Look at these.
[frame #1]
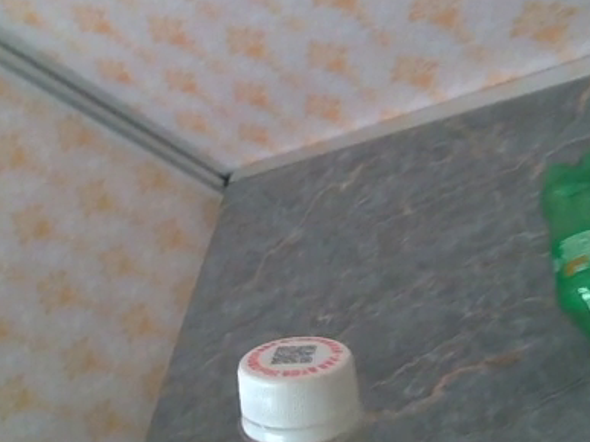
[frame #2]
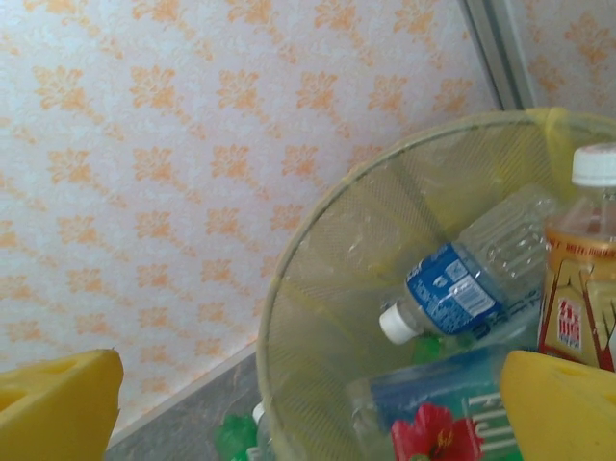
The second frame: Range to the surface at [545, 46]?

40.3 centimetres

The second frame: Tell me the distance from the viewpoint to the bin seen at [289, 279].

30.2 centimetres

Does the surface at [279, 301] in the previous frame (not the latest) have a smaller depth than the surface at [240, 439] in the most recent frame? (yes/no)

no

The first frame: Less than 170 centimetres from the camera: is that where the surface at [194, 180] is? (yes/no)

yes

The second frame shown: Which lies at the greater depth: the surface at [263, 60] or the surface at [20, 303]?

the surface at [20, 303]

